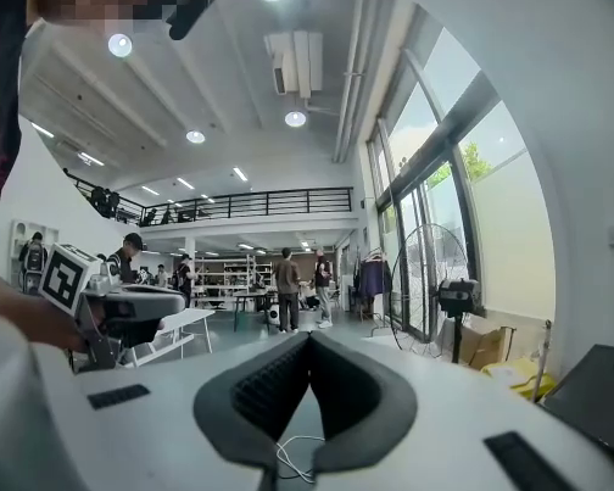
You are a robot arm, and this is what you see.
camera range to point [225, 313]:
495.0 centimetres
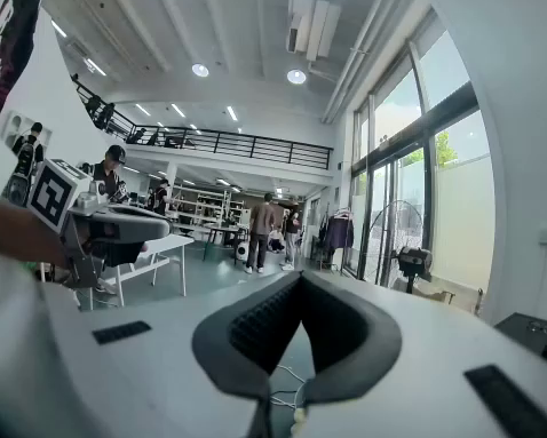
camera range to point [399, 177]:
222.5 centimetres
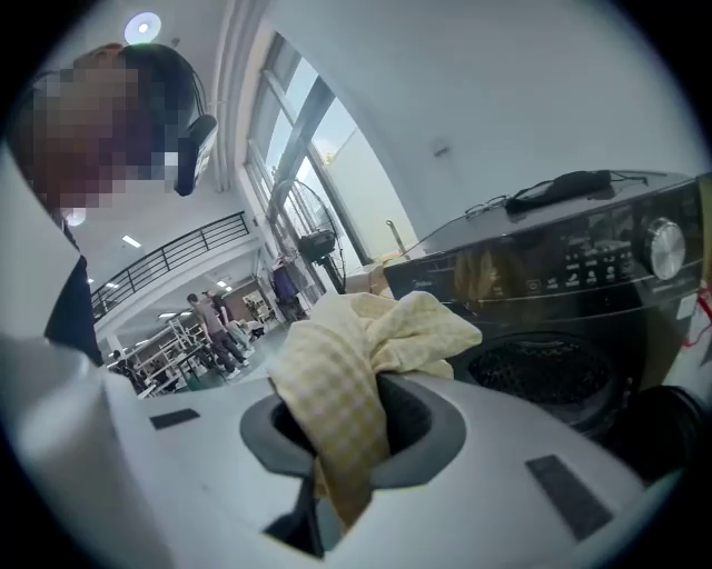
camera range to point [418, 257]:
30.5 centimetres
